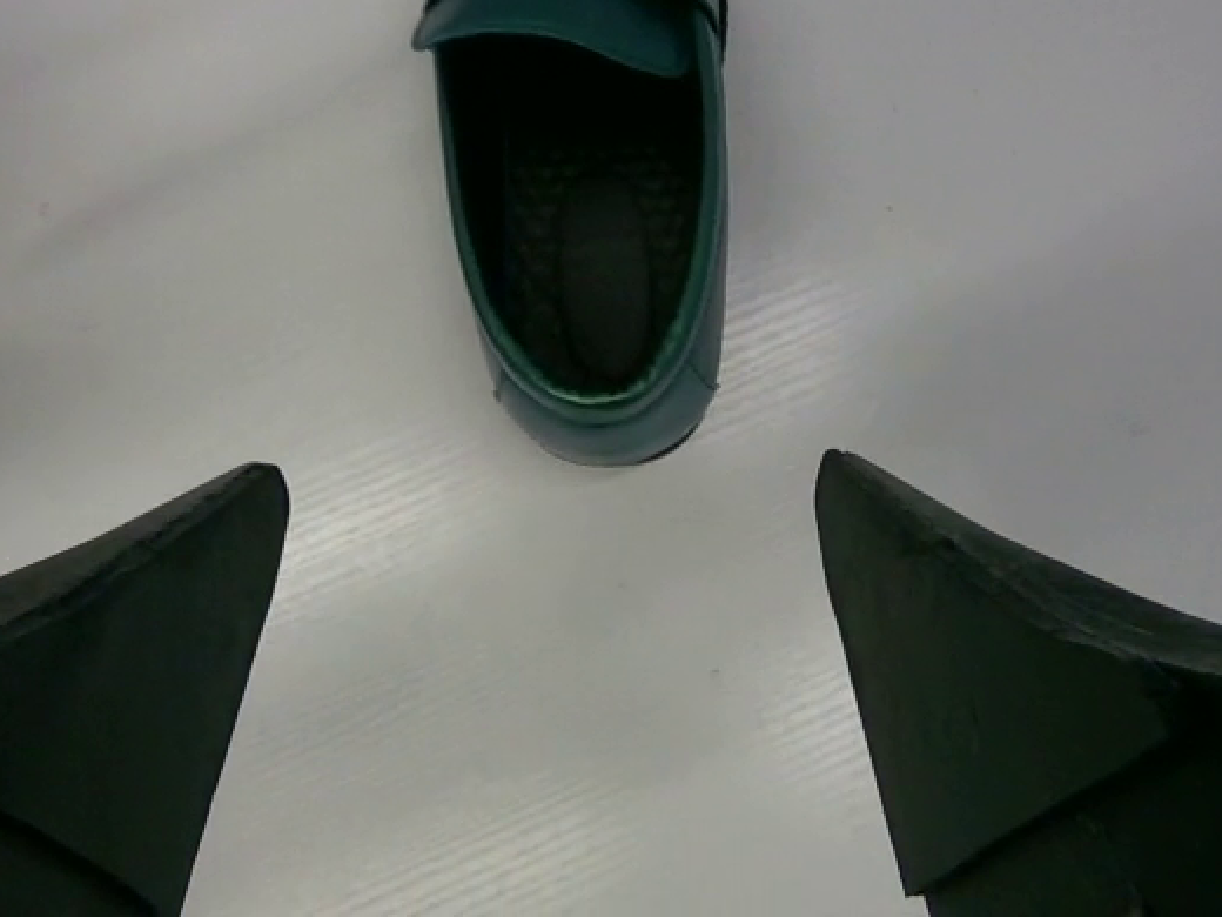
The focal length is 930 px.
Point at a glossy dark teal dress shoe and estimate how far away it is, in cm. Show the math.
Pixel: (572, 24)
Edge pixels: (443, 128), (723, 124)
Span in the image = √((723 − 443)² + (128 − 124)²) = 280 px
Real span ≈ 8.2 cm
Depth = focal length × real span / span in the image = 930 × 8.2 / 280 = 27.2 cm
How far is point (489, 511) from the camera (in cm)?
34.3
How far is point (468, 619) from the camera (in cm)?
33.9
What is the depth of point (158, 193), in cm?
36.5
